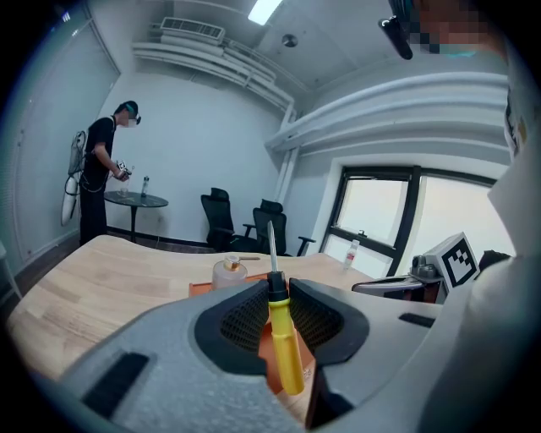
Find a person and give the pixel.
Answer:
(101, 173)

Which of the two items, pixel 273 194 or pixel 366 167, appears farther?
pixel 273 194

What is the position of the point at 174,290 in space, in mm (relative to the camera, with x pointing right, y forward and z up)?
(-269, 268, -202)

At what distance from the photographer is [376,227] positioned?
1186 mm

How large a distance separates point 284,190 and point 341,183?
2.702ft

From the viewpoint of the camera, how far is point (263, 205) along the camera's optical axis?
5.343 ft

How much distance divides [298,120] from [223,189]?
4.714 feet

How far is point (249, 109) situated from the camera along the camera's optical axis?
5.909 feet

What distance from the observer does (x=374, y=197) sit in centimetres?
124.5

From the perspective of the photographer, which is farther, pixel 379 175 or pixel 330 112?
pixel 379 175

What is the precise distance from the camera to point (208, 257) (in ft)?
1.617

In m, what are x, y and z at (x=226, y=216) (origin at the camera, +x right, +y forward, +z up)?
(-0.661, 1.732, -0.007)

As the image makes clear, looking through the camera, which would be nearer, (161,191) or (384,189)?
(384,189)

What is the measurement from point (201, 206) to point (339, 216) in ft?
6.586

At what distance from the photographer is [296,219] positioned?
6.108ft

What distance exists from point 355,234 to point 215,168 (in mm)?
2123

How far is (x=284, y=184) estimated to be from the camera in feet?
6.282

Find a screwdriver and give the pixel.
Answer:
(285,342)

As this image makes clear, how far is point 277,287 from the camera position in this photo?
0.323ft
